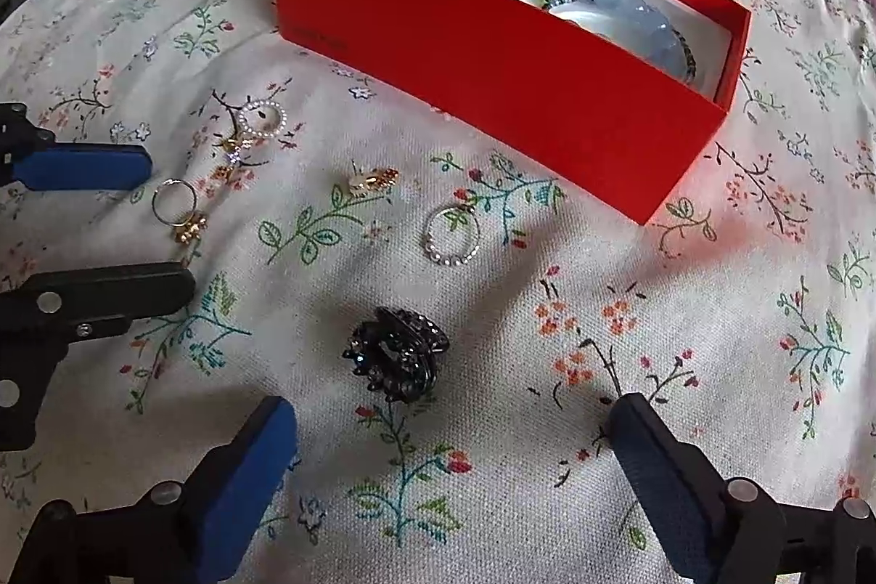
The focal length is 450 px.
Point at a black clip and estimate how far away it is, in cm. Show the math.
Position in the image: (395, 354)
Edge pixels: (351, 335), (438, 371)
Size in the image = sqrt((438 - 351)^2 + (371 - 335)^2) = 94 px
Physical size: about 2.4 cm
Depth = focal length * physical size / size in the image = 450 * 2.4 / 94 = 11.5 cm
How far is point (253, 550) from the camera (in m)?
0.092
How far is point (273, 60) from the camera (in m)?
0.165
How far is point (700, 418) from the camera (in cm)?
11.2
